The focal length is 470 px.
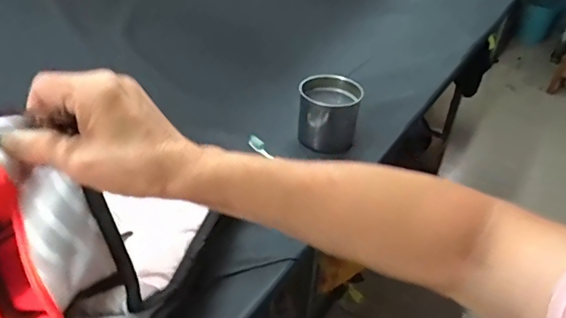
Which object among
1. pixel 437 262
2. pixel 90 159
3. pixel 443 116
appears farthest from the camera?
pixel 443 116

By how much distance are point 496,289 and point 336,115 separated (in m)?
0.458

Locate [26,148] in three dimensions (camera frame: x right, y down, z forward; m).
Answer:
(-0.166, -0.007, 0.307)

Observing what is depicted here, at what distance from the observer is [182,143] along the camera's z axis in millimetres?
311

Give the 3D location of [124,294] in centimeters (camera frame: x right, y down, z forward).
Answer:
(-11.8, 10.1, 35.3)

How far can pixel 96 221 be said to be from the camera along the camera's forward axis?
326 millimetres

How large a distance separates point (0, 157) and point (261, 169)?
6.55 inches

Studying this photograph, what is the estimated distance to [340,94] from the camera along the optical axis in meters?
0.789

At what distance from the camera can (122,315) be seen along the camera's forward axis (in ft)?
1.165

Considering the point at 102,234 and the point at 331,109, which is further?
the point at 331,109

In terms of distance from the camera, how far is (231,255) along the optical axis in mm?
556

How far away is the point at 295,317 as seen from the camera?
3.332ft

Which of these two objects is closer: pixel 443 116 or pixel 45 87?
pixel 45 87

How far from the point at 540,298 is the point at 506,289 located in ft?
0.068

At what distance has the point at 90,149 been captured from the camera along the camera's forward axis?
0.295 meters

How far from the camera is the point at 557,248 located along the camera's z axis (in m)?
0.304

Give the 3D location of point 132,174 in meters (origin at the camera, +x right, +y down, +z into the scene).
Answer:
(-0.095, 0.010, 0.299)

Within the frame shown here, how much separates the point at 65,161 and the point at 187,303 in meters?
0.297

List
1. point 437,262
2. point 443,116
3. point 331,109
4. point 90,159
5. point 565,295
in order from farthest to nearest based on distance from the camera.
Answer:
point 443,116, point 331,109, point 437,262, point 90,159, point 565,295

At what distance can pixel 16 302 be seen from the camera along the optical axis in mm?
351

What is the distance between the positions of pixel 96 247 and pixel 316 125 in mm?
483

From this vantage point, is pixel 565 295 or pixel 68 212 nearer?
pixel 565 295

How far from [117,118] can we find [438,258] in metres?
0.235
